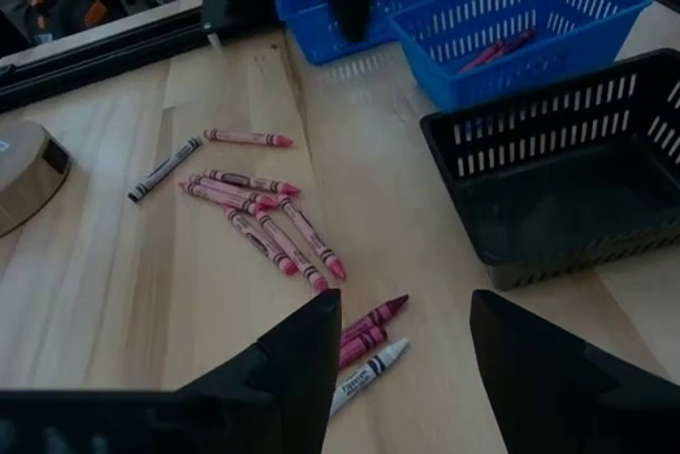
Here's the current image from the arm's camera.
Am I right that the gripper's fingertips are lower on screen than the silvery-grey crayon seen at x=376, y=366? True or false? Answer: False
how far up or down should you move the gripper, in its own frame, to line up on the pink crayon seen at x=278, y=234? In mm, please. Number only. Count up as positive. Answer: -39
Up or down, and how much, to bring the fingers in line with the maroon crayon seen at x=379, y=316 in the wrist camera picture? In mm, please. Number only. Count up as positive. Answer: -63
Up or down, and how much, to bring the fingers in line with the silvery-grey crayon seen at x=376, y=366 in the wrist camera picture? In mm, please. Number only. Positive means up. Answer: -78
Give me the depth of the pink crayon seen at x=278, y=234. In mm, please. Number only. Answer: 282
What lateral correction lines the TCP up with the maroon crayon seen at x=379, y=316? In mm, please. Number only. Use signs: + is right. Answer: -7
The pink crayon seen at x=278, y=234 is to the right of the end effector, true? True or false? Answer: False
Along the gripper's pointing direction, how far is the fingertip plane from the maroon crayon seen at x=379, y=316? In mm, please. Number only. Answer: 105
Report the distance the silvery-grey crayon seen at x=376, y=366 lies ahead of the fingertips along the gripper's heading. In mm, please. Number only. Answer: 82
